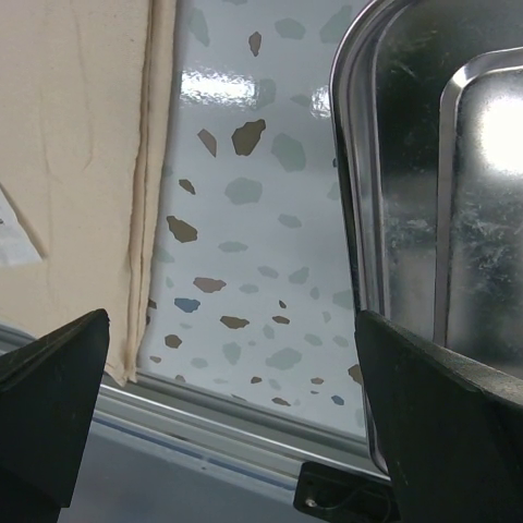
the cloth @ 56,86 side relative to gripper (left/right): Left.
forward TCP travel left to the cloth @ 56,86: 116 mm.
